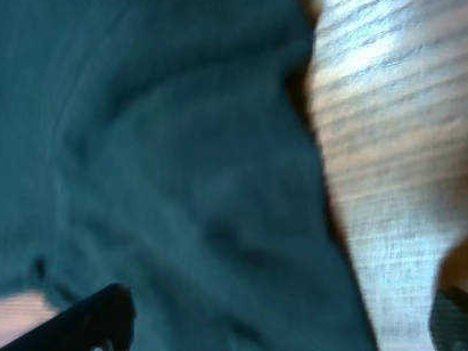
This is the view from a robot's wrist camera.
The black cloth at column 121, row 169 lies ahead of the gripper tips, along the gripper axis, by 5cm.
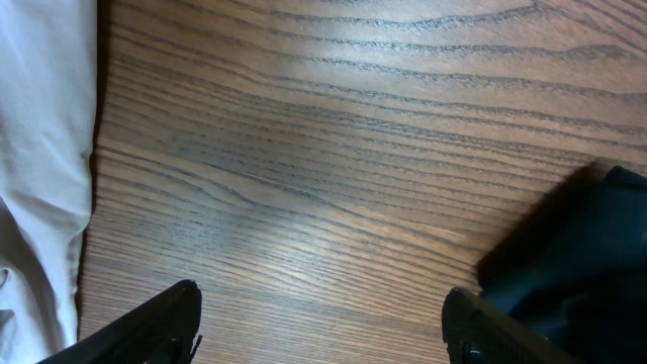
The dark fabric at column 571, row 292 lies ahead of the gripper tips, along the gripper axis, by 7cm.
